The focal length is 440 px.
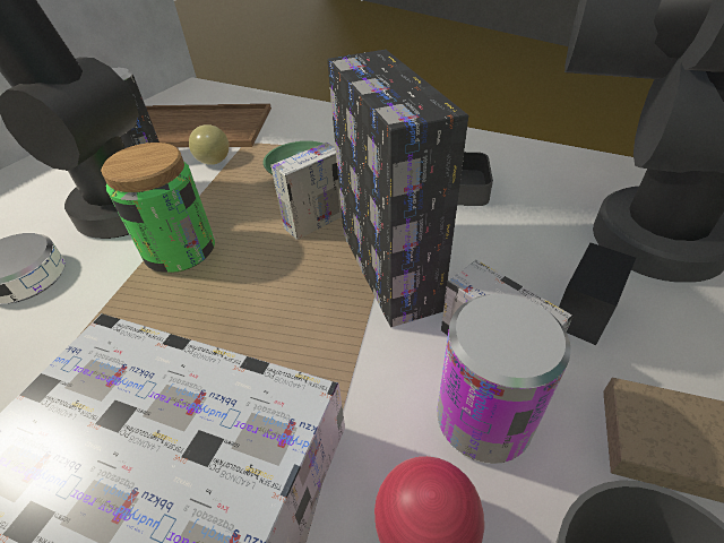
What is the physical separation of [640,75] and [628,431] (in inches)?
12.48

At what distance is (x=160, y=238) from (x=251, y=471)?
0.923 feet

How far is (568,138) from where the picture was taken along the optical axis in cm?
233.1

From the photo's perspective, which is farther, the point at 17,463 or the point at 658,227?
the point at 658,227

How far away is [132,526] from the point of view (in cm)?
24.3

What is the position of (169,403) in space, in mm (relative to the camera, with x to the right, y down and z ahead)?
(-131, 89, 297)

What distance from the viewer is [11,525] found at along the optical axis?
24.6 centimetres

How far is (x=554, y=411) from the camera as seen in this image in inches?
13.87

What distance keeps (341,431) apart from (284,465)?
0.081m

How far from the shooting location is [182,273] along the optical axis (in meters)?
0.490

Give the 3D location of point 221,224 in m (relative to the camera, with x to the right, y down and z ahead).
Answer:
(-0.177, -0.059, 0.553)

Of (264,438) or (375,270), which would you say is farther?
(375,270)

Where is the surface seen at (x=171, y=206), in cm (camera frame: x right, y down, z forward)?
(-18.9, -6.5, 43.5)

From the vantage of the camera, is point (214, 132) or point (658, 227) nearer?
point (658, 227)

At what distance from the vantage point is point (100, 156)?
0.498m

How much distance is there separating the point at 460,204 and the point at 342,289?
0.206 metres

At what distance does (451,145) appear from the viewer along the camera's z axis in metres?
0.306

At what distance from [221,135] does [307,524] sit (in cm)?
52.6

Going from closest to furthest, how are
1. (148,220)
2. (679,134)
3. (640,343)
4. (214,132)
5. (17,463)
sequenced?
(17,463), (679,134), (640,343), (148,220), (214,132)

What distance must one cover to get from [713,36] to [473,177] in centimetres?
31.0

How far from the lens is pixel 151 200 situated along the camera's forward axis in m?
0.421

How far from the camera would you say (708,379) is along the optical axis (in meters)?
0.367

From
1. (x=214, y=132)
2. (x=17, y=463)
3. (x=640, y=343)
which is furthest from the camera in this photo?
(x=214, y=132)
